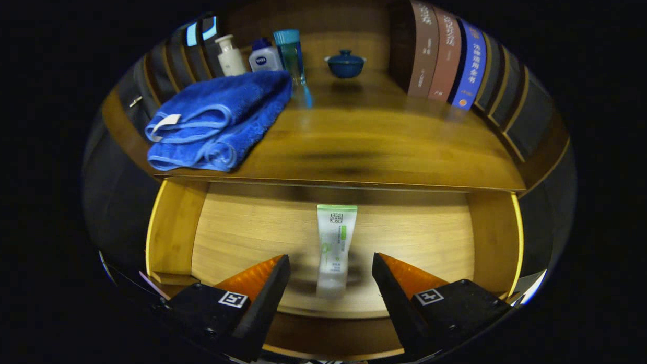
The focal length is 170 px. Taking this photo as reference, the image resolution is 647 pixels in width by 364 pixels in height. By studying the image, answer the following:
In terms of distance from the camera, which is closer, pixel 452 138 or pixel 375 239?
pixel 452 138

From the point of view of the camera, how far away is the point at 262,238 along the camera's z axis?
22.2cm

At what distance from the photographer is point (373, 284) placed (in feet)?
0.57

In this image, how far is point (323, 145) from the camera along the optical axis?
0.515 ft

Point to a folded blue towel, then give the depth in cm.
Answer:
(217, 122), 12.9 cm

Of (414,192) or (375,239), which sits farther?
(414,192)

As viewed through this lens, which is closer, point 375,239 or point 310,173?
point 310,173

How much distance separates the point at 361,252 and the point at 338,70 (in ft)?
1.09

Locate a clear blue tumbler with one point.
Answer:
(290,55)

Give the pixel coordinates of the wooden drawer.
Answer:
[173,230]

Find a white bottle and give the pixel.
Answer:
(230,56)

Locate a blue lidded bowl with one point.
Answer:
(345,64)

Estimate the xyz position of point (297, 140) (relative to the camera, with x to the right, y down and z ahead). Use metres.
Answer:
(-0.026, -0.048, 0.166)

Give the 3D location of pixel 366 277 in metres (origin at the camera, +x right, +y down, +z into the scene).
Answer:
(0.054, 0.138, 0.179)

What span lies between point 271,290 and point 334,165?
0.388 ft

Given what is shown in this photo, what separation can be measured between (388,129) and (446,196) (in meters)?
0.16

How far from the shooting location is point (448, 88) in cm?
17.3

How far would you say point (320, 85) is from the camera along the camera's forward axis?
0.803 ft

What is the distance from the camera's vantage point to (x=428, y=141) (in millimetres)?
150

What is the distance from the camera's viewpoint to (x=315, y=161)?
0.15 meters

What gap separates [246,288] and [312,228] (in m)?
0.15

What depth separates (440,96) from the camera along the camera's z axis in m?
0.19

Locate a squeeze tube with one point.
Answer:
(333,245)
